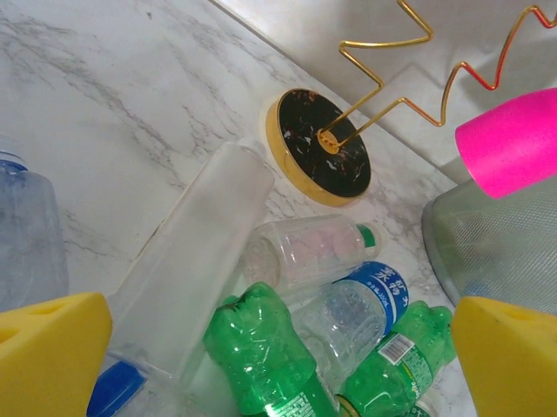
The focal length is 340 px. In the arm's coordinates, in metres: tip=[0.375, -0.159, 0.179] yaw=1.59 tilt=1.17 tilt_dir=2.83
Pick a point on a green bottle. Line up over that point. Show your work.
Green bottle: at (252, 340)
Spot straight below the gripper: (144, 355)
Offset right in the picture ≈ 0.066 m
Offset up in the picture ≈ 0.015 m
Picture right, in the arm's axes = (cos(yaw), sin(yaw)) = (cos(1.59), sin(1.59)) = (-0.019, 1.000)
Picture up, in the arm's axes = (-sin(yaw), cos(yaw)) = (-1.000, -0.019)
Move = offset right × picture right + offset up × picture up = 0.066 × (-0.019, 1.000) + 0.015 × (-1.000, -0.019) = (-0.016, 0.066) m
Target = tip + move = (0.375, -0.159) + (-0.016, 0.066) = (0.359, -0.093) m
Length of the move = √((-0.016)² + 0.066²) = 0.068 m
Lined up before the move (within 0.02 m)? 0.068 ≥ 0.02, so no
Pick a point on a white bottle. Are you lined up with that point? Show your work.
White bottle: at (292, 255)
Spot straight below the gripper: (144, 355)
Offset right in the picture ≈ 0.095 m
Offset up in the picture ≈ 0.078 m
Picture right, in the arm's axes = (cos(yaw), sin(yaw)) = (cos(1.59), sin(1.59)) = (-0.019, 1.000)
Picture up, in the arm's axes = (-sin(yaw), cos(yaw)) = (-1.000, -0.019)
Move = offset right × picture right + offset up × picture up = 0.095 × (-0.019, 1.000) + 0.078 × (-1.000, -0.019) = (-0.080, 0.094) m
Target = tip + move = (0.375, -0.159) + (-0.080, 0.094) = (0.295, -0.065) m
Length of the move = √((-0.080)² + 0.094²) = 0.123 m
Lined up (within 0.02 m)? 0.123 ≥ 0.02, so no
